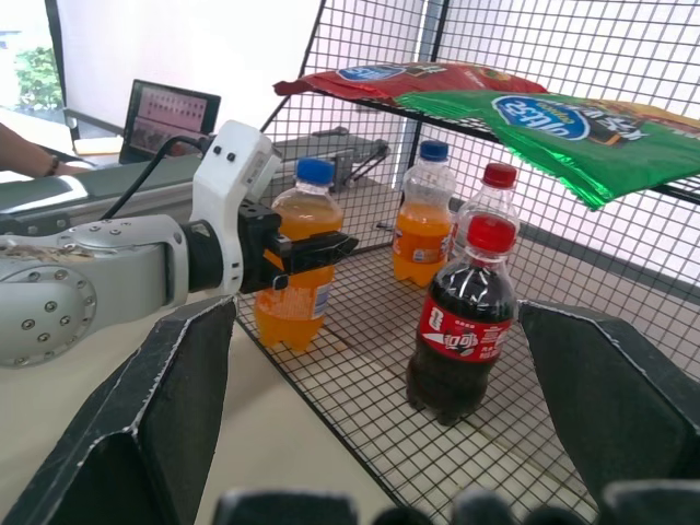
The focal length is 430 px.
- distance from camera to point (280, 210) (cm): 32.7
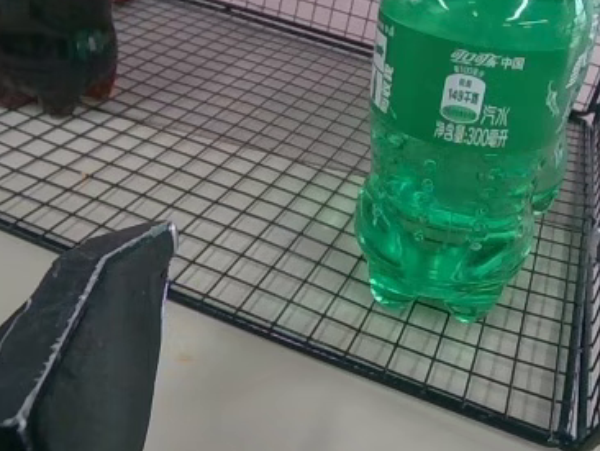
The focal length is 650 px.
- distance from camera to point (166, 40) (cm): 38.3
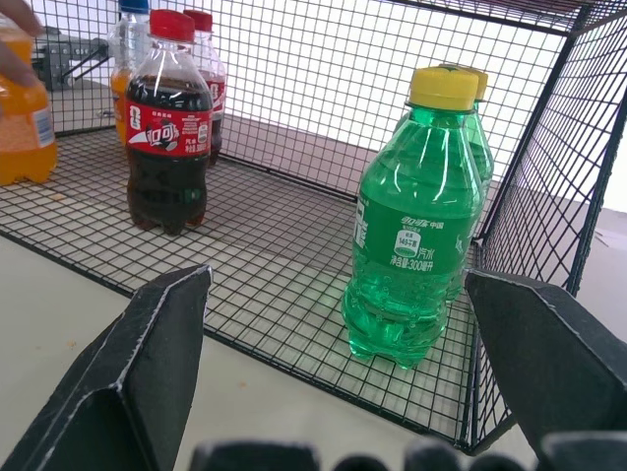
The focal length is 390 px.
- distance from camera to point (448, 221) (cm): 18.7
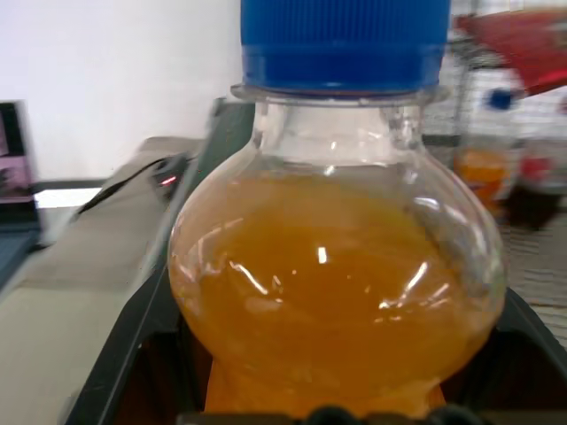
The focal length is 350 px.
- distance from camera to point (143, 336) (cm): 6.2
